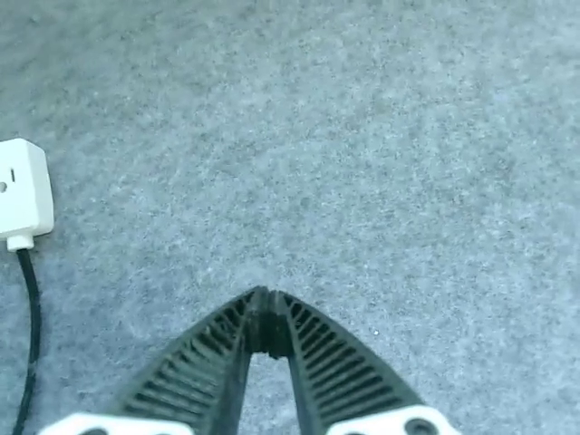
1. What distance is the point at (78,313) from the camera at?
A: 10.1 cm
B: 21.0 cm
B: 21.0 cm
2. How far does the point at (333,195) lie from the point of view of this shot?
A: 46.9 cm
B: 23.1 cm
B: 23.1 cm
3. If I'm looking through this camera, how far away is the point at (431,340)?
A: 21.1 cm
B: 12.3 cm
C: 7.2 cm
A: 21.1 cm
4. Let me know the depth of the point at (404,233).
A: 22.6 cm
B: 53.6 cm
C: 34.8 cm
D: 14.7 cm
A: 22.6 cm
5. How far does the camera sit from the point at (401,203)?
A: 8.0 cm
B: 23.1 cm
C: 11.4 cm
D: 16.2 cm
B: 23.1 cm
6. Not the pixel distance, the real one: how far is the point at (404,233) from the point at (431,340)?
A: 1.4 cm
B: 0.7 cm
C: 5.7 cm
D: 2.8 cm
C: 5.7 cm
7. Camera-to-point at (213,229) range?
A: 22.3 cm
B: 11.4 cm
A: 22.3 cm
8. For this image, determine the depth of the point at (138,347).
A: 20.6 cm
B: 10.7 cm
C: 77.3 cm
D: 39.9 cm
A: 20.6 cm
